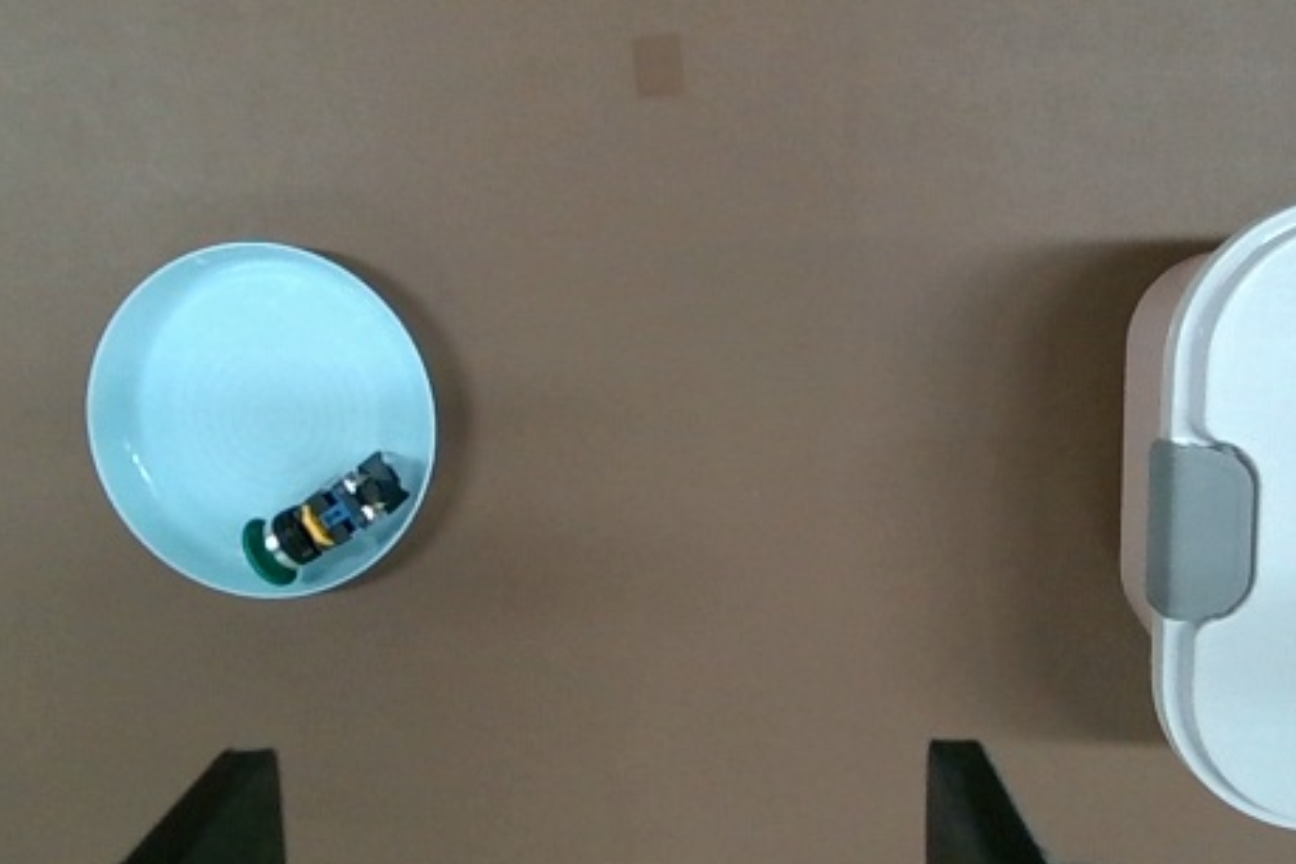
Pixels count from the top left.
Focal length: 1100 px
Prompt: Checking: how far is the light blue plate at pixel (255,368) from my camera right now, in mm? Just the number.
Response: 569

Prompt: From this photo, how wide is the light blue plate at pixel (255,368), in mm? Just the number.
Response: 184

